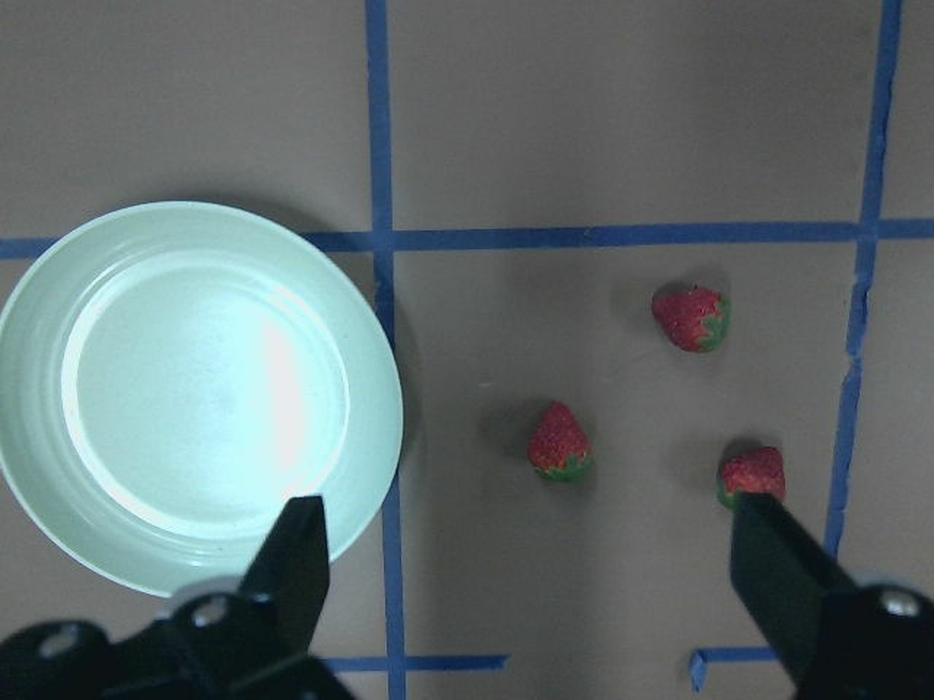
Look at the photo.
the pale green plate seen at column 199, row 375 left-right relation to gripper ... left
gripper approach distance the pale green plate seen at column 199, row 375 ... 17.6 cm
